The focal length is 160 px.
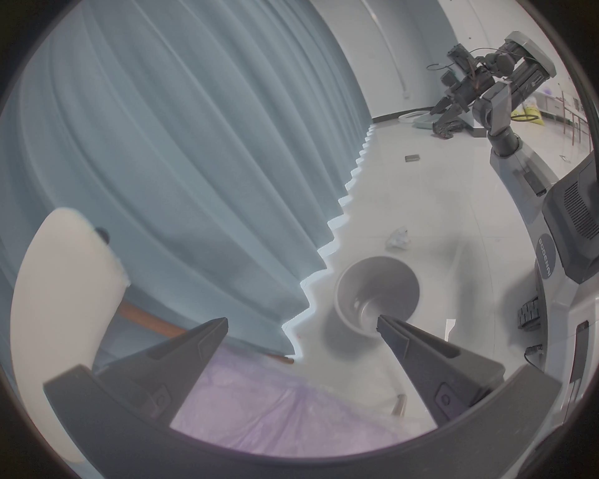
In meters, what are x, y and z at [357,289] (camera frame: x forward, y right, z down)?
(0.484, 0.186, 0.157)

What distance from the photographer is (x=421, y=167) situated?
2.930 ft

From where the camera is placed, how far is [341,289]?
0.440 meters

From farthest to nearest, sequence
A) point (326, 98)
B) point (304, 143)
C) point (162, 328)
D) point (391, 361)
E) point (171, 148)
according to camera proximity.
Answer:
point (326, 98) > point (304, 143) > point (391, 361) > point (171, 148) > point (162, 328)

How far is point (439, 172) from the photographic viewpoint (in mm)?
782

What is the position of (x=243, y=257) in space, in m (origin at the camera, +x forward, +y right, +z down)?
(0.420, -0.150, 0.047)

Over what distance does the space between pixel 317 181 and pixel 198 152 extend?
55.4 cm

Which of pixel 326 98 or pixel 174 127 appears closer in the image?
pixel 174 127

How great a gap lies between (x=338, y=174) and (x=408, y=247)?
586 millimetres

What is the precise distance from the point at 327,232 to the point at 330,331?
17.72 inches

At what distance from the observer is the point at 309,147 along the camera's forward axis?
2.243ft

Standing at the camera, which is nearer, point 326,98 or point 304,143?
point 304,143

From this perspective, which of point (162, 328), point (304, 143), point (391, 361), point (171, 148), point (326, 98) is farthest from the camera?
point (326, 98)

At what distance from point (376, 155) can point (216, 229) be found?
1.485m

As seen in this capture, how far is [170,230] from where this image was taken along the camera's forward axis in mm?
319

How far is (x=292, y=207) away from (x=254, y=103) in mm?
418

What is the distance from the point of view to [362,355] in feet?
1.523

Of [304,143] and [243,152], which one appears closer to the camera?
[243,152]

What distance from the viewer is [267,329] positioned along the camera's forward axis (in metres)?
0.519

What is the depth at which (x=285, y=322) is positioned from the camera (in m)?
0.604

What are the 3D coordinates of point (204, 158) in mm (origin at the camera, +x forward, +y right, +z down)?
(379, -261, -226)

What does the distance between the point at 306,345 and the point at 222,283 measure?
42.2 centimetres

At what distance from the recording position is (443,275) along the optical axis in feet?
1.599
